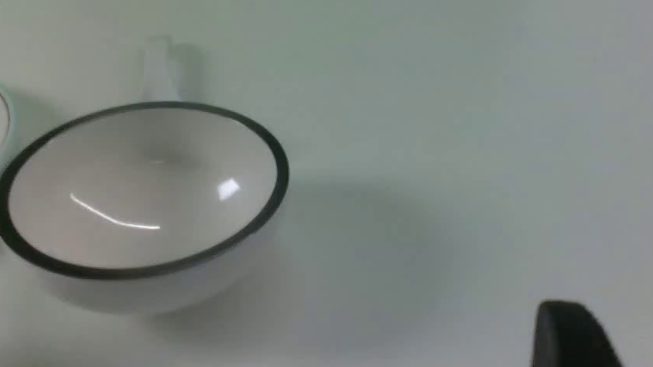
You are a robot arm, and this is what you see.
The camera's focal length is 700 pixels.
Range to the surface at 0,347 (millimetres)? 280 millimetres
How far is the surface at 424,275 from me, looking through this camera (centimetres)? 31.8 centimetres
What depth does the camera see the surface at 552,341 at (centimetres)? 10.3 centimetres
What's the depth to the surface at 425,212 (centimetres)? 35.0 centimetres
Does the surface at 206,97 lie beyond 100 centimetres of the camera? No
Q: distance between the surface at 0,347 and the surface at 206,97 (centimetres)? 18.7 centimetres
